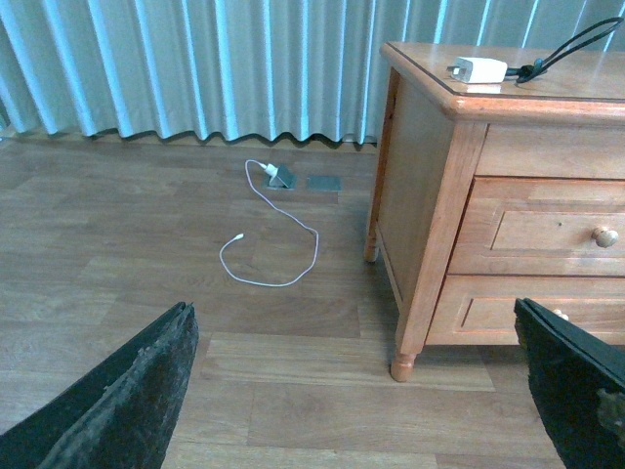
Report the depth value at the spot at column 46, row 171. Use centimetres. Format: JSON
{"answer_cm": 147.1}

how far away is the spot at column 105, row 217 from the camera in this shot
Use centimetres. Format: JSON
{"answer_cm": 119.0}

Can you tell me which is farther away, the spot at column 200, row 60 or the spot at column 154, row 426? Format: JSON
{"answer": "spot at column 200, row 60"}

From the viewpoint of this shot, is the spot at column 319, row 222 under 69 centimeters away? Format: JSON
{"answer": false}

Compare the spot at column 410, row 433 with the spot at column 245, row 270: which one is closer to the camera? Format: JSON
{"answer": "spot at column 410, row 433"}

Tell me how far it is between the spot at column 410, row 433 and the spot at column 46, row 171. Use centimetres. Format: JSON
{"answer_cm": 155.3}

How far is the spot at column 319, row 222 away from the spot at column 105, row 217? Use centimetres. Format: JSON
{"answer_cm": 65.7}

Not the pixel distance, the real one: how far is the spot at column 200, row 60 from the spot at column 154, row 426? Use centimetres. Format: JSON
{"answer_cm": 168.7}

